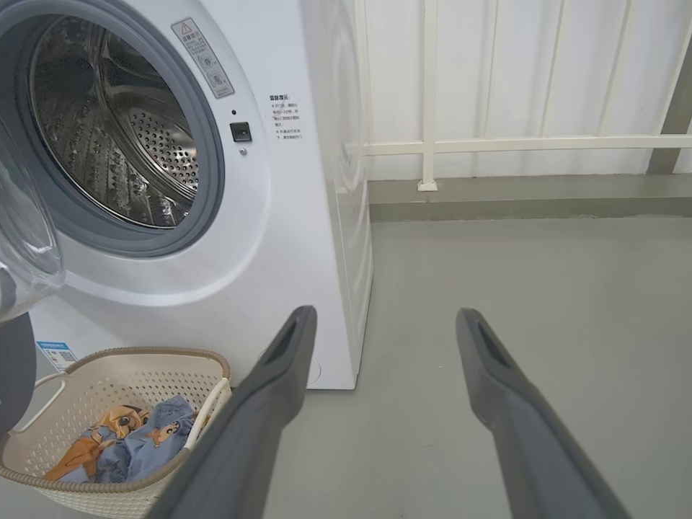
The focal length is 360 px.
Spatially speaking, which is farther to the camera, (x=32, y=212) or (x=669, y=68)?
(x=669, y=68)

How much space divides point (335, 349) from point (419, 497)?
9.16 inches

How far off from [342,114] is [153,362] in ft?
1.63

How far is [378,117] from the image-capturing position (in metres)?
1.19

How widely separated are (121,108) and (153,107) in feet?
0.18

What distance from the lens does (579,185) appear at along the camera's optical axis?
117.9 cm

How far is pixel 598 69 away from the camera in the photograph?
1023 mm

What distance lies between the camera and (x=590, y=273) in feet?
2.79

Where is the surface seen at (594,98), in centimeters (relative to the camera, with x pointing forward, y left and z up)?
(106.6, -78.7, 51.4)

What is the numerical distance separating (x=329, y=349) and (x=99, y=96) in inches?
24.45

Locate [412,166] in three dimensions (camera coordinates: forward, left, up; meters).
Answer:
(1.285, -0.240, 0.336)

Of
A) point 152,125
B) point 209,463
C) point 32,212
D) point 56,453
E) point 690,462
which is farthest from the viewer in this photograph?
point 152,125

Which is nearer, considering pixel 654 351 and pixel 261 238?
pixel 261 238

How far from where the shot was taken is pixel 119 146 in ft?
2.31

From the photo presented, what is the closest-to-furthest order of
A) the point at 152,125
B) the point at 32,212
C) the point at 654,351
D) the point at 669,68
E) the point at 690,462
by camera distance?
the point at 32,212 → the point at 690,462 → the point at 654,351 → the point at 152,125 → the point at 669,68

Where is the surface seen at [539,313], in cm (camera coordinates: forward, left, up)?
(75.2, -42.0, -11.7)

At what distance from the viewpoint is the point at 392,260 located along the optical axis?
1.00m

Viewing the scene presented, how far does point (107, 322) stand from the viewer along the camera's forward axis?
0.60 m

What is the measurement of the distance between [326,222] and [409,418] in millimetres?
356

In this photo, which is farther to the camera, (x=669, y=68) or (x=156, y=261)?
(x=669, y=68)

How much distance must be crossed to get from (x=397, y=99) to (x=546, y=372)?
92.1cm

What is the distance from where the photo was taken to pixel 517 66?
3.483ft

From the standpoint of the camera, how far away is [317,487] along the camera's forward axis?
0.51 meters
